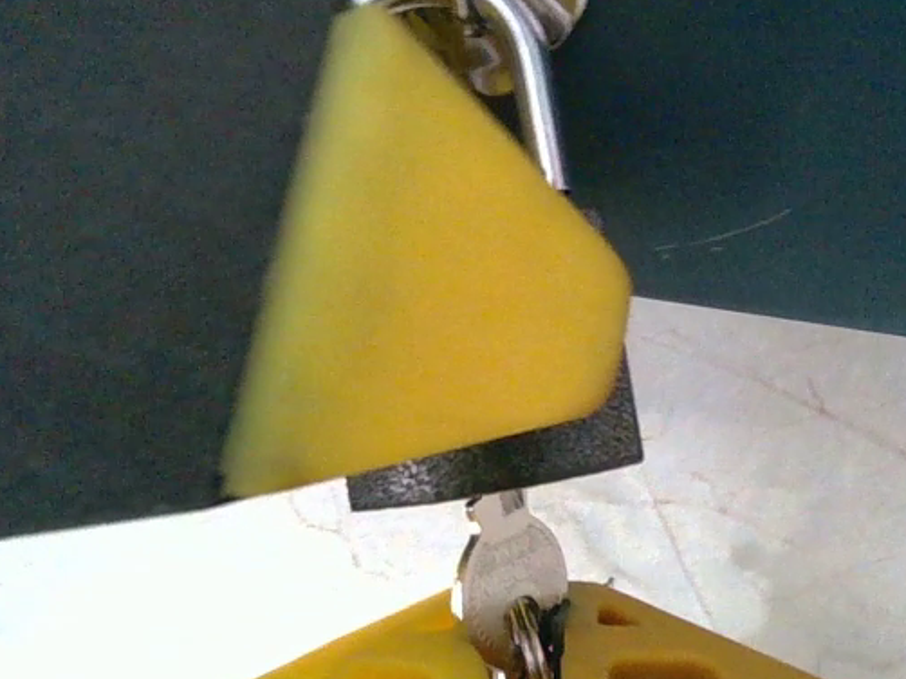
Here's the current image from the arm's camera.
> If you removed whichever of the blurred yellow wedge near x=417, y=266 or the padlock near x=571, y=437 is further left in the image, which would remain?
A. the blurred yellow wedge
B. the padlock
B. the padlock
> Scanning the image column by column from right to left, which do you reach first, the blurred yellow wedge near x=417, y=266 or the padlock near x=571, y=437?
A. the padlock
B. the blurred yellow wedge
A. the padlock
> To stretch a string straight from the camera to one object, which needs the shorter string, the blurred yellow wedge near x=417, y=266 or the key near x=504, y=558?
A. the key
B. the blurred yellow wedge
B. the blurred yellow wedge
